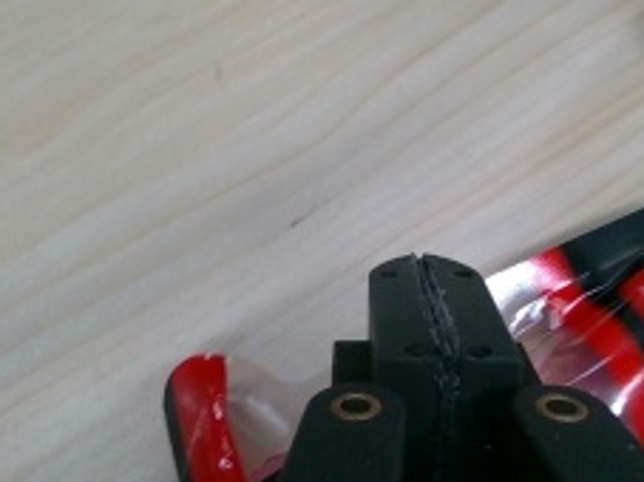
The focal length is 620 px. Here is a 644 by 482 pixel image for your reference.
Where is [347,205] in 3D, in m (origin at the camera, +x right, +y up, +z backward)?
(0.007, 0.009, -0.156)

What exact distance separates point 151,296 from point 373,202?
59mm

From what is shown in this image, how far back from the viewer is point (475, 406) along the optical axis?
0.074 metres

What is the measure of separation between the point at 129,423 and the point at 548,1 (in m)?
0.162

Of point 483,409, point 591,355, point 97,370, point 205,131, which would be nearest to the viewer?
point 483,409

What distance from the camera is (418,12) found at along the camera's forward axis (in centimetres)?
18.1

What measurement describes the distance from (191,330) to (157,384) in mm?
14

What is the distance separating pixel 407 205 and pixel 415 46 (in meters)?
0.051

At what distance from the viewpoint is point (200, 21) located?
0.185m

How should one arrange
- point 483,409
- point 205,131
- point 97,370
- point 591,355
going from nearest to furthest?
point 483,409, point 591,355, point 97,370, point 205,131

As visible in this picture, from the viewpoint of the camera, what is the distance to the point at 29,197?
16.5 cm

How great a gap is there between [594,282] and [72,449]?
0.382 feet

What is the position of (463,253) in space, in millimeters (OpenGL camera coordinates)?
(35, -3, -148)

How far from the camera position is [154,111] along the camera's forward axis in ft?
0.568

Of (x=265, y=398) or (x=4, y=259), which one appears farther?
(x=4, y=259)

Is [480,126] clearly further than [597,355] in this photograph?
Yes

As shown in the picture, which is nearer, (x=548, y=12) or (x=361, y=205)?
(x=361, y=205)

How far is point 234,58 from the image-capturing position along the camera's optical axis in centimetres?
17.9

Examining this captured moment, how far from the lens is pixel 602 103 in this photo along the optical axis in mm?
164

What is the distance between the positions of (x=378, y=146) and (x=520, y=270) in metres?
0.056

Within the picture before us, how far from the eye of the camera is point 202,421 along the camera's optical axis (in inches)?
4.16

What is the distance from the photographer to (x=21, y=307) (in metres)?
0.152

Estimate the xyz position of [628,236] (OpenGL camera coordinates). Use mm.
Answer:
(68, 1, -131)
